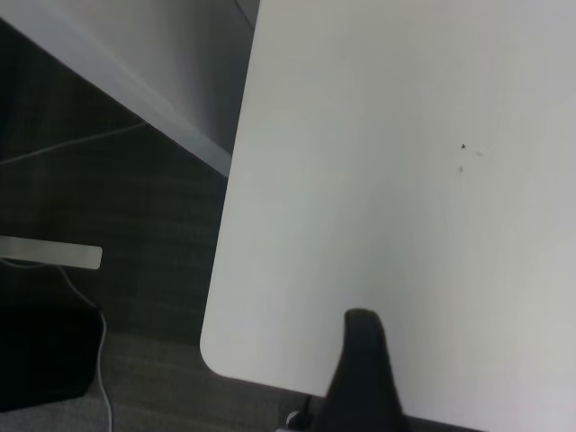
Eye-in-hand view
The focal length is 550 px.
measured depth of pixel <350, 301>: 0.508 metres
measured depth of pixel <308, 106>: 0.558 metres
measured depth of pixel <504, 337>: 0.467 metres
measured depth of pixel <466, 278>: 0.484 metres
